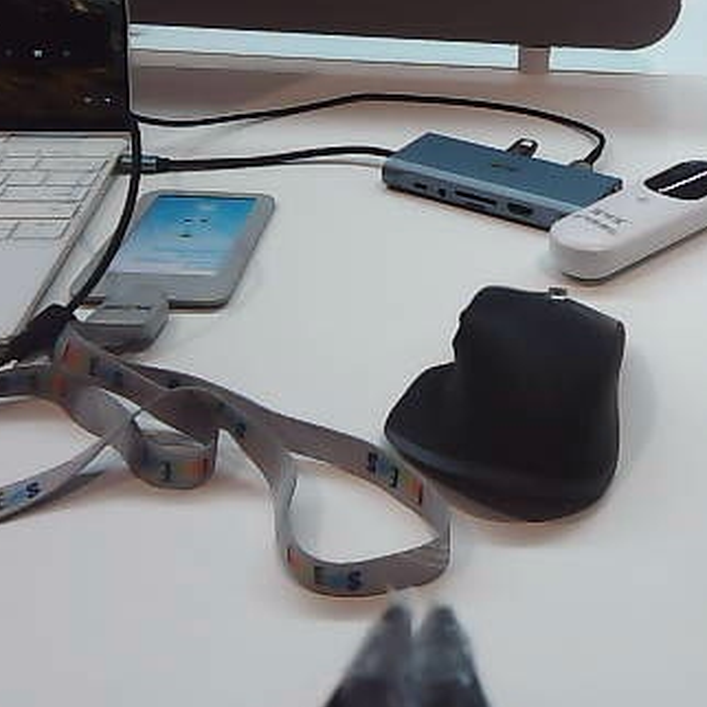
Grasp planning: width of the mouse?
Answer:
2.6 inches.
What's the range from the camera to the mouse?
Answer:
13.1 inches.
